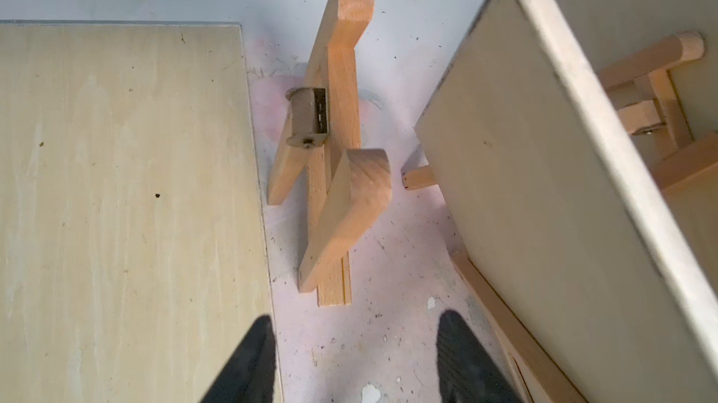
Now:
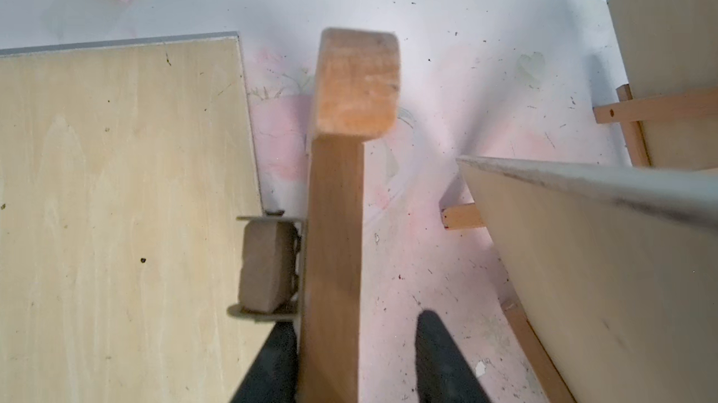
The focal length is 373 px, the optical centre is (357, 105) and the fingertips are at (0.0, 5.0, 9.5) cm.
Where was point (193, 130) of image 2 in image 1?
[202, 95]
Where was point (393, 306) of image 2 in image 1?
[361, 248]
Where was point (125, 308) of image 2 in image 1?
[141, 232]
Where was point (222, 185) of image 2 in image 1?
[224, 141]
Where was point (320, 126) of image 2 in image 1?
[339, 16]
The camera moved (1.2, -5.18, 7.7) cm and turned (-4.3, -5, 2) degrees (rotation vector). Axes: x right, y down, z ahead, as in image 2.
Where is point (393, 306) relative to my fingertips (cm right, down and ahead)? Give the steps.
Match in image 1: (361, 248)
Lens distortion: small
Without the rotation = (361, 248) rotated by (4.3, 5, -2) degrees = (398, 217)
Shift in y = 217 - 306 = -89 px
Pixels from centre = 217 - 105 = 112 px
Depth = (focal length * move down - pixels from centre * move ahead) / shift = (373 * (-5.18) - 112 * 7.7) / (-89) = (-1932.14 - 862.4) / (-89) = -2794.54 / (-89) = 31.4 cm
Right of the camera ~ 3.0 cm
Down from the camera ~ 15.8 cm
Offset = (right, down, depth) - fingertips = (3.0, 15.8, 31.4) - (0.0, 5.0, 9.5) = (3.0, 10.8, 21.9) cm
Between the fingers? no
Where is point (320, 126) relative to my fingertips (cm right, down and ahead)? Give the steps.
Match in image 1: (339, 16)
Lens distortion: small, but non-square pixels can throw off triangulation
Estimated depth ~ 7.8 cm
Right of the camera = (x - centre x) * depth / focal length = (320 - 357) * 7.8 / 373 = -0.8 cm
Down from the camera = (y - centre y) * depth / focal length = (126 - 105) * 7.8 / 373 = 0.4 cm
Offset = (right, down, depth) - fingertips = (-0.8, 0.4, 7.8) - (0.0, 5.0, 9.5) = (-0.8, -4.6, -1.7) cm
Between the fingers? no
